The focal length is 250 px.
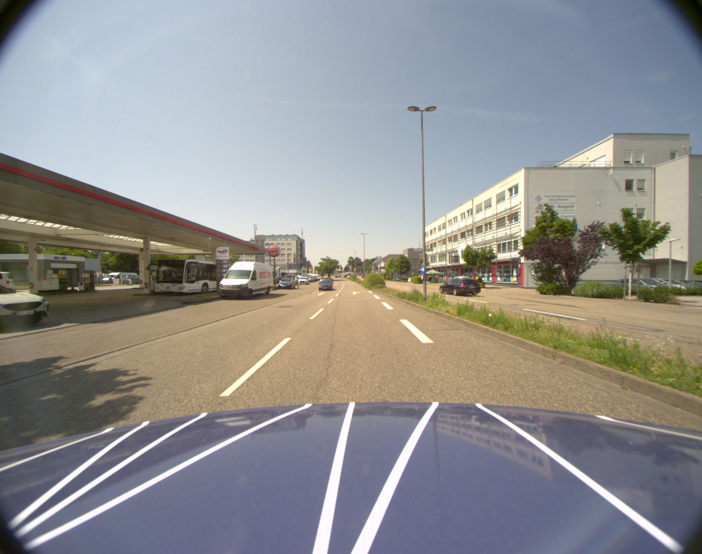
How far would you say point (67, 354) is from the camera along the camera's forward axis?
5.66 metres

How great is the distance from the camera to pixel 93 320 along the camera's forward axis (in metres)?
9.63

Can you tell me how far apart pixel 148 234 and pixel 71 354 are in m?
17.7

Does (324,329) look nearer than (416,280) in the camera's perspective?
Yes

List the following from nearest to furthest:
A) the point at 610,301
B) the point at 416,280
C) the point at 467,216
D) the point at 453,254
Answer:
the point at 610,301 < the point at 467,216 < the point at 453,254 < the point at 416,280

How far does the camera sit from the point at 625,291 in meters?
16.8

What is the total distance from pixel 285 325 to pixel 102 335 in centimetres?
524

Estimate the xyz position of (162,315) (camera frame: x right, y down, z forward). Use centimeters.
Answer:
(-847, 157, 1099)

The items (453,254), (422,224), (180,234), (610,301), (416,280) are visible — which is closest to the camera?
(422,224)

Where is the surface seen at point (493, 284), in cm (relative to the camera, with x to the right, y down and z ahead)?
(2021, 65, 3523)

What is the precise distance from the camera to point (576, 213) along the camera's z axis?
1147 inches

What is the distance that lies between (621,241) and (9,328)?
1019 inches

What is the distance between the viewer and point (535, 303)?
622 inches

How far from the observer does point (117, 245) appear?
25952mm

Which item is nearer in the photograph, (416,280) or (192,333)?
(192,333)

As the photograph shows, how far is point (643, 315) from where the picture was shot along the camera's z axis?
10.5 metres

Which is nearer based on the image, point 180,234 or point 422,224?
point 422,224

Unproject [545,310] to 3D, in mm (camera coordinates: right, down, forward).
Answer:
(9585, 1531, 12272)

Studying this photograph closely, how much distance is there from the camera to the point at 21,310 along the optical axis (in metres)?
7.36

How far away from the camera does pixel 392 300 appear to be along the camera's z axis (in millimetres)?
16357

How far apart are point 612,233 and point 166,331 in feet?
74.0

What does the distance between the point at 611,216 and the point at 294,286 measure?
4009 centimetres

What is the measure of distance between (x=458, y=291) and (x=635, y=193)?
29.0 meters
